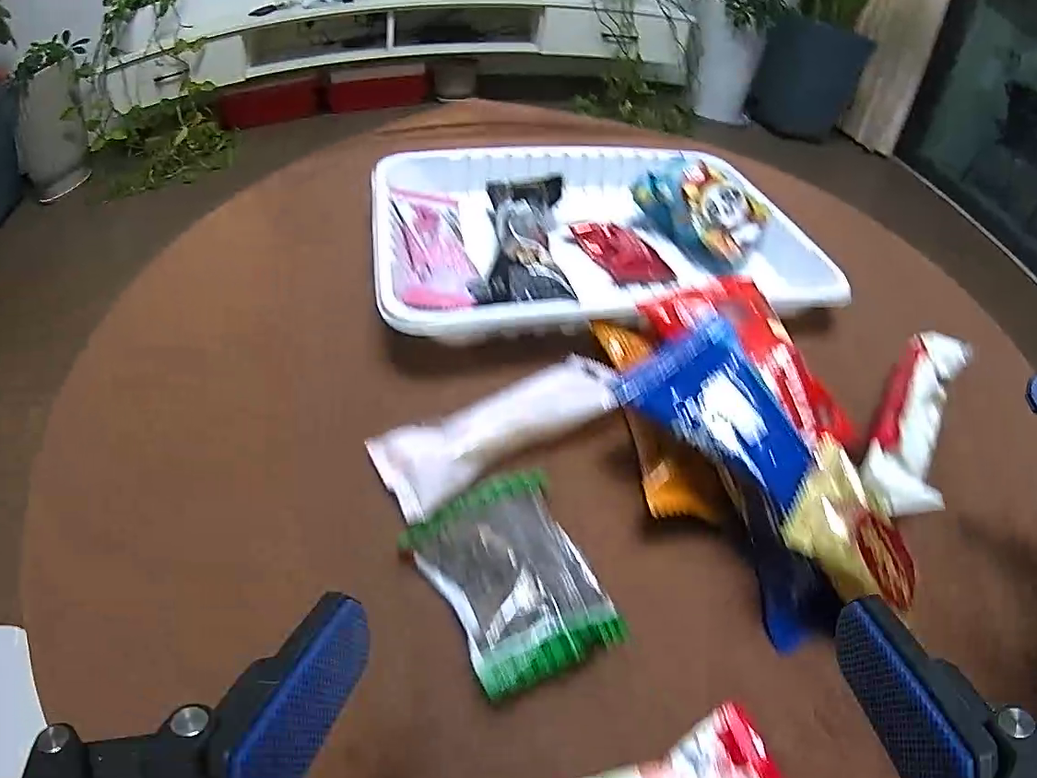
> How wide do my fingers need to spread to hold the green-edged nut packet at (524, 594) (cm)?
5 centimeters
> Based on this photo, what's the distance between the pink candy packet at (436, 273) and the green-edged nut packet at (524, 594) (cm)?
18 centimeters
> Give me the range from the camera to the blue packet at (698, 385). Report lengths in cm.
23 centimeters
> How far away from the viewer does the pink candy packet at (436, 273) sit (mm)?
292 millimeters
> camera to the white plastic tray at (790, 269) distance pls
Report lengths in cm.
37 centimeters
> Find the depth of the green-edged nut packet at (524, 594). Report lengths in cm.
20 centimeters
